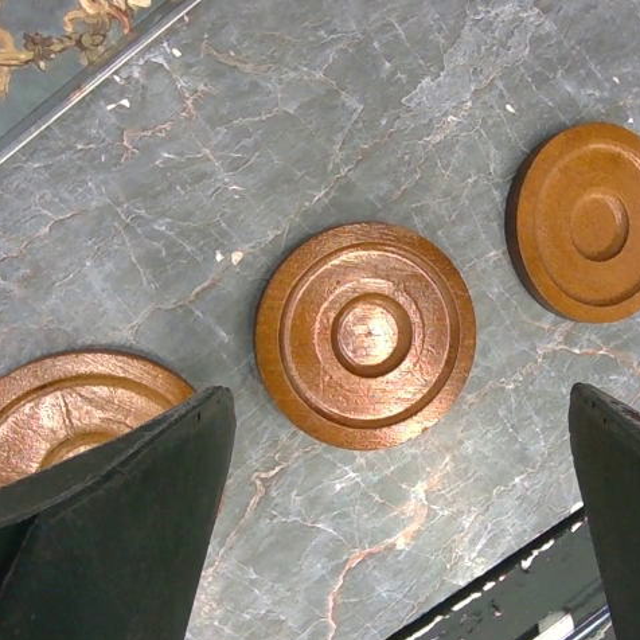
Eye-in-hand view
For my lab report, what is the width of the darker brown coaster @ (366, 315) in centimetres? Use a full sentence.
From the image, the width of the darker brown coaster @ (366, 315) is estimated at 10.8 cm.

